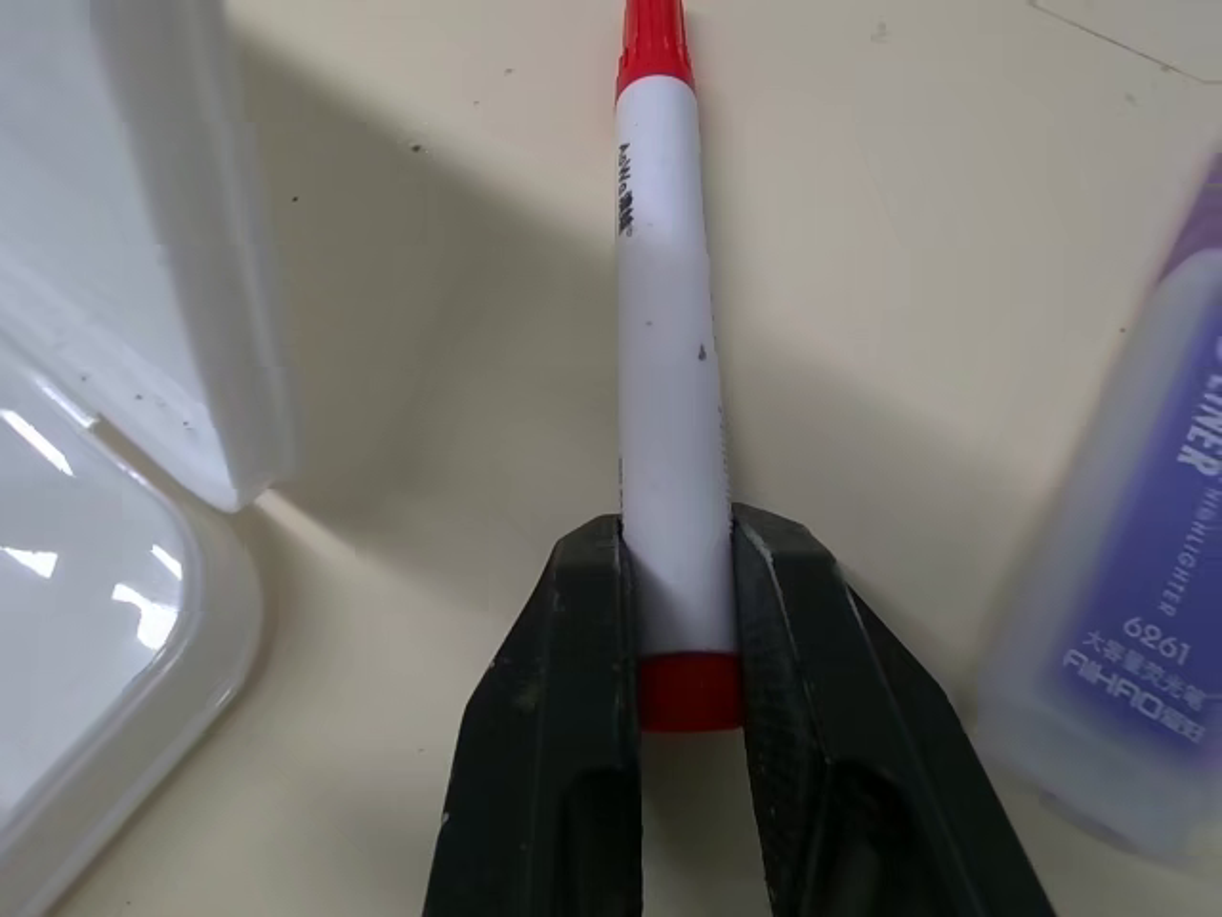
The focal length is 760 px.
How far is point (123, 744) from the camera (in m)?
0.097
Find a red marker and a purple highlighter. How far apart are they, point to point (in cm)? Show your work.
Red marker: at (669, 383), depth ≈ 9.6 cm
Purple highlighter: at (1144, 593), depth ≈ 8.8 cm
Offset in the image plane ≈ 6.1 cm
Depth offset = 9.6 - 8.8 = 0.8 cm
Straight-line distance = √(offset in the image plane² + depth offset²) = √(6.1² + 0.8²) = 6.2 cm
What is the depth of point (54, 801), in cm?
9.4
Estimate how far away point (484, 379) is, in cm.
11.5
